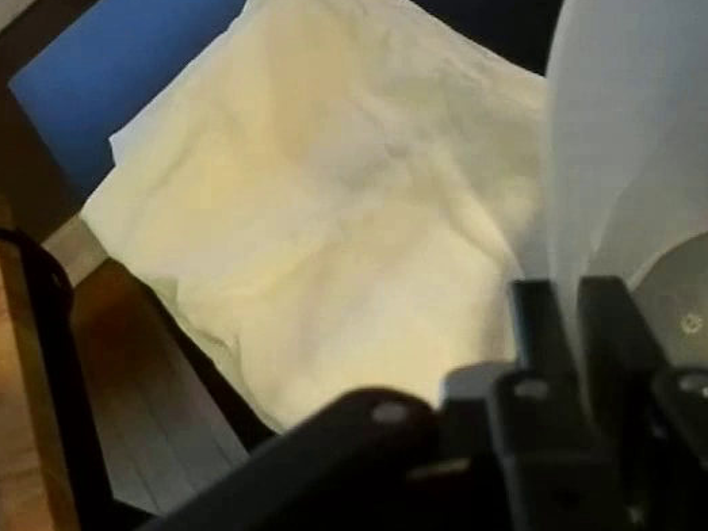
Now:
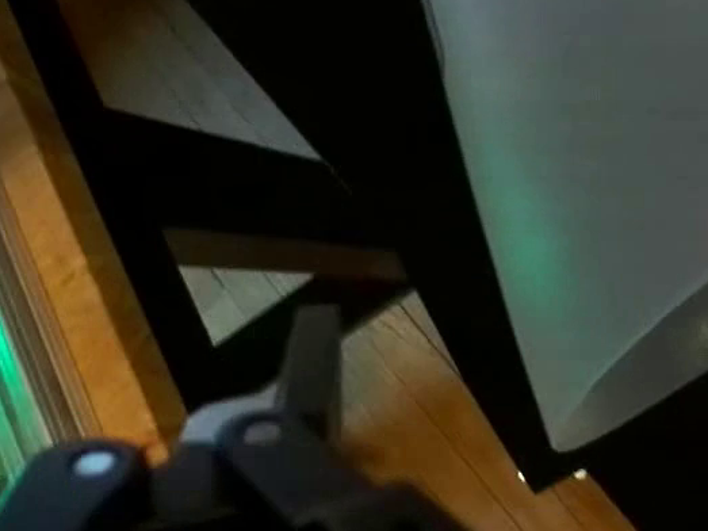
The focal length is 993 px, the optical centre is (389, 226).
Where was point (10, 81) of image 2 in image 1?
[41, 471]
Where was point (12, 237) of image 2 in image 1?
out of view
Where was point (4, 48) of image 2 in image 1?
[43, 438]
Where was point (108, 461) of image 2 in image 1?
on the gripper
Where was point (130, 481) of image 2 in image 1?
on the gripper
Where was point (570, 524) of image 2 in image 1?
out of view
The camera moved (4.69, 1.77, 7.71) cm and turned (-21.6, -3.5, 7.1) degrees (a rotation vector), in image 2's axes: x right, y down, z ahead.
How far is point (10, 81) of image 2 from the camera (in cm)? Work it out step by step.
Match in image 1: (41, 471)
Lens distortion: small
With the camera's turn undone = (41, 471) rotated by (21.6, 3.5, -7.1) degrees = (125, 127)
Parallax in x = 125 - 10 = 115 px
Pixels from centre = 125 - 389 = -264 px
Depth = (focal length * move right - pixels from centre * move ahead) / parallax = (993 * 4.69 - (-264) * 7.71) / 115 = (4657.17 - (-2035.44)) / 115 = 6692.61 / 115 = 58.2 cm
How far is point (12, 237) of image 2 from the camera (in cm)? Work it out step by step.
Match in image 1: out of view, so can't triangulate
Depth by eye ~ 54.8 cm
